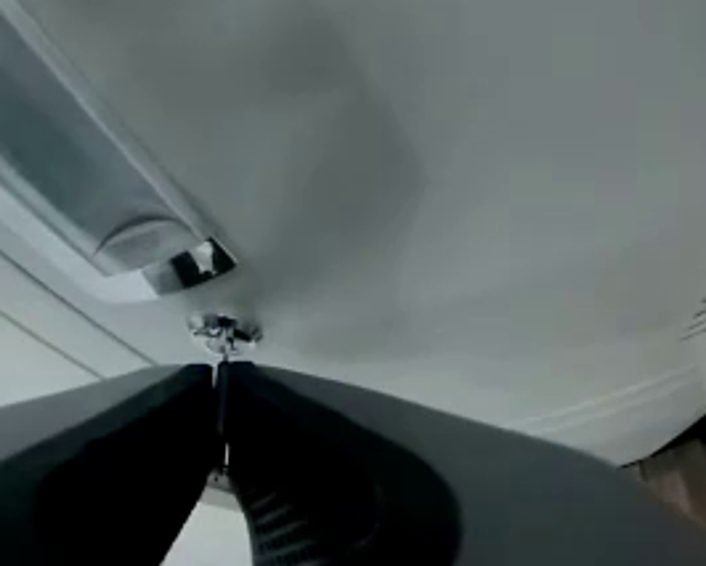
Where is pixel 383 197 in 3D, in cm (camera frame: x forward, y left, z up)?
(8.2, -0.6, 1.7)

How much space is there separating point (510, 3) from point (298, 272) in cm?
7.2

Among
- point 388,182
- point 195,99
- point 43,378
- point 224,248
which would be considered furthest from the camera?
point 43,378

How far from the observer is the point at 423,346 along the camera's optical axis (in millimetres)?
139

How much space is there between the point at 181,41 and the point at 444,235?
0.069 metres

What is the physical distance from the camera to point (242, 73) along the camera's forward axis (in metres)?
0.055

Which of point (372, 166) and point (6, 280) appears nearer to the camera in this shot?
point (372, 166)

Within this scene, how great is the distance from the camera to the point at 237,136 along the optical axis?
6.5 cm

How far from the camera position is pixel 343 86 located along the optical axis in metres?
0.060

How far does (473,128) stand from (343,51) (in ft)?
0.095

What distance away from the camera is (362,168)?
0.245ft

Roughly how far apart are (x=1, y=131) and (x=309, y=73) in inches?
2.54

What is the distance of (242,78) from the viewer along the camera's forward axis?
0.055m

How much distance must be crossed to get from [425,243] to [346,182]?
28mm

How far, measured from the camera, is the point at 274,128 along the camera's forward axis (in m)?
0.064

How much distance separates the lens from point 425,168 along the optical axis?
77 mm

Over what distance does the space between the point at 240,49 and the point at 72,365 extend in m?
0.153

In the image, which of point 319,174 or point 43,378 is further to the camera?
point 43,378

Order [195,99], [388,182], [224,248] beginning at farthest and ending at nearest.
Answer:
[224,248] > [388,182] > [195,99]

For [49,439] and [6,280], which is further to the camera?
[6,280]

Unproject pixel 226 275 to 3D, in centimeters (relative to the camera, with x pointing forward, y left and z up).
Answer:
(11.3, 3.5, 0.1)

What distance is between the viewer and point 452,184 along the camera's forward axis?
0.082m

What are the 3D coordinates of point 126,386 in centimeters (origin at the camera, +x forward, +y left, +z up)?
(8.7, 5.1, -2.7)
